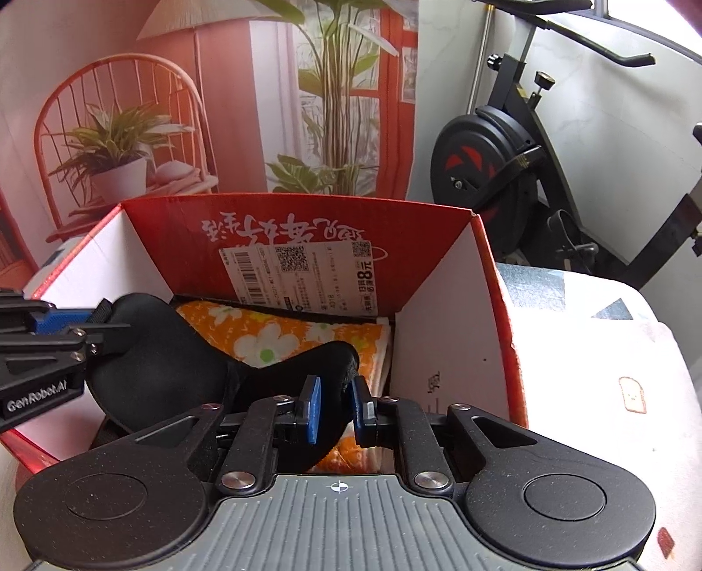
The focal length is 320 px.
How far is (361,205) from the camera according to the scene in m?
0.22

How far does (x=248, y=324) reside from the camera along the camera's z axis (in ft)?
0.91

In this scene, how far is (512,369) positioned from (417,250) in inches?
5.23

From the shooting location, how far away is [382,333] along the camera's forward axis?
0.26 m

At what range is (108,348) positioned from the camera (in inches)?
6.15

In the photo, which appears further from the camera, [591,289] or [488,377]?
[591,289]

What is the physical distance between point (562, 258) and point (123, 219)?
0.69 metres

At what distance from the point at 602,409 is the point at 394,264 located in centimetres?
24.9

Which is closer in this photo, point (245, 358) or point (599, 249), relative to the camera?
point (245, 358)

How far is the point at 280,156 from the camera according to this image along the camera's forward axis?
27.20 inches

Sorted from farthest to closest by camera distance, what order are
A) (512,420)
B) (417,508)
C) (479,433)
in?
(512,420) > (479,433) > (417,508)

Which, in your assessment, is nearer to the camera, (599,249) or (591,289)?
(591,289)

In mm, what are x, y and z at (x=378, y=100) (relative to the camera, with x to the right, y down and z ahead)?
(102, -485, 657)

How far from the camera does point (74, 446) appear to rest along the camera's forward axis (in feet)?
0.59

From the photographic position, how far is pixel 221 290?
0.994 feet

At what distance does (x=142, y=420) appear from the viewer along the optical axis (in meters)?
0.16

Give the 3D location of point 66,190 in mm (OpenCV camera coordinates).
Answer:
(-613, -266, 526)

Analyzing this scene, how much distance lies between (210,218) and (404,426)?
0.23 meters

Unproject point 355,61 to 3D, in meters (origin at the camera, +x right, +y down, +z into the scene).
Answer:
(0.045, -0.542, 0.574)

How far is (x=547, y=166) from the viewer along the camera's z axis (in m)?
0.65

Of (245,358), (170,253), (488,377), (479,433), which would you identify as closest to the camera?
(479,433)

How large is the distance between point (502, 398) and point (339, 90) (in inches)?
28.36

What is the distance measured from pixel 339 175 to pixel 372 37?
36.1cm
